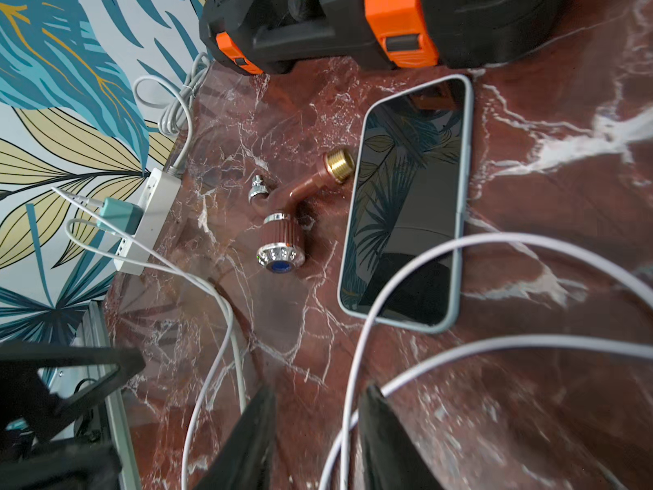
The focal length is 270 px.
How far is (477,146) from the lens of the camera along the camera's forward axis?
170 millimetres

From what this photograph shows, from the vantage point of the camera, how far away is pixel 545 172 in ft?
0.48

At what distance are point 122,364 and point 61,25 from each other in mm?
512

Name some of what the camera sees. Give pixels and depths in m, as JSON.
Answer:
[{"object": "table", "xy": [566, 212], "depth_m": 0.137}, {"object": "phone", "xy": [405, 203], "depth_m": 0.178}]

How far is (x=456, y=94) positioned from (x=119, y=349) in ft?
0.89

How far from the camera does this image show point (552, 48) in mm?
159

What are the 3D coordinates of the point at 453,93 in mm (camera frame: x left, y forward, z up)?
(-80, 177, 90)

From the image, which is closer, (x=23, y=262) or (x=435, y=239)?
(x=435, y=239)

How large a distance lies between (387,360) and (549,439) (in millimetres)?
75

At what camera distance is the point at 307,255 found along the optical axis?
0.751ft

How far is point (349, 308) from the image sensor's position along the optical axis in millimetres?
183

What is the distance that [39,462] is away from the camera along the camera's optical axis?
4.30 inches

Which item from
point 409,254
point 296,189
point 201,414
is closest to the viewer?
point 409,254

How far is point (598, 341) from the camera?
11.9cm

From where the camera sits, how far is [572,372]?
12.2 cm

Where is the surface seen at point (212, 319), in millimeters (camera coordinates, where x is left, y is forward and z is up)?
(121, 285, -72)

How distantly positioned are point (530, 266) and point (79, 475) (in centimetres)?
22.6

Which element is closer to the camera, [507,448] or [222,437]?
[507,448]
